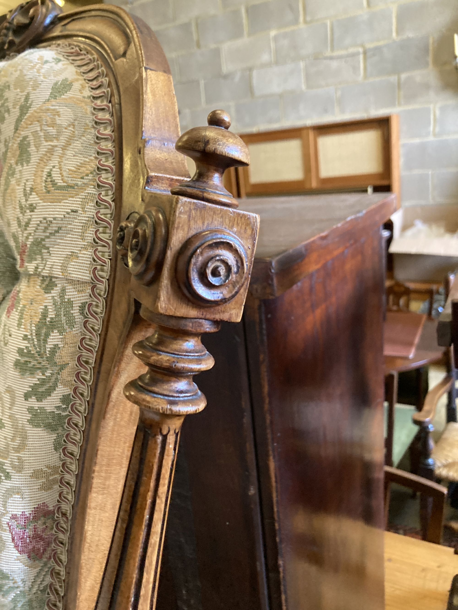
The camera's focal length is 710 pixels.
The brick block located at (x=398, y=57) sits 15 feet from the camera.
